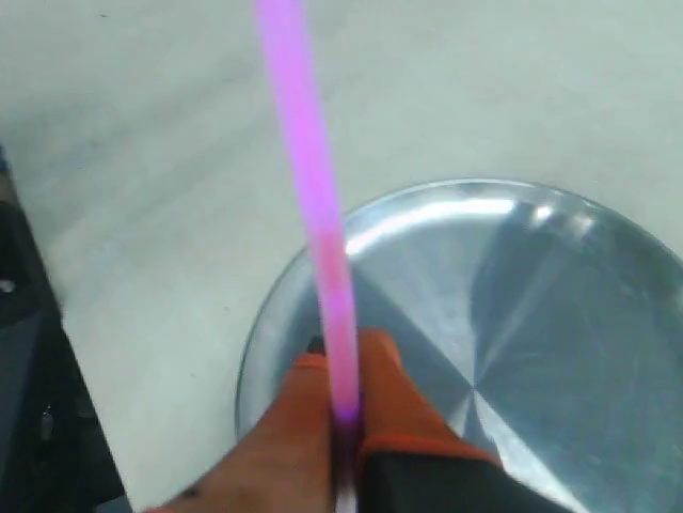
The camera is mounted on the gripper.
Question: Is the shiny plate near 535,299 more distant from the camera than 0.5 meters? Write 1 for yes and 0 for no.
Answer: 0

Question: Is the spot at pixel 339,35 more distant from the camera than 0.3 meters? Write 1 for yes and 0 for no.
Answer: 1

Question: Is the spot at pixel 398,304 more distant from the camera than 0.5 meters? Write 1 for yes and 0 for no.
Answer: 0

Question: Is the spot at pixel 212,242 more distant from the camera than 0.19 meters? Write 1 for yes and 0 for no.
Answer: 1

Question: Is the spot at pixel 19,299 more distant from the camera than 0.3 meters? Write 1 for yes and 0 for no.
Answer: 1

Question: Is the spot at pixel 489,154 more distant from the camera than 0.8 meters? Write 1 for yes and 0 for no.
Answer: 0

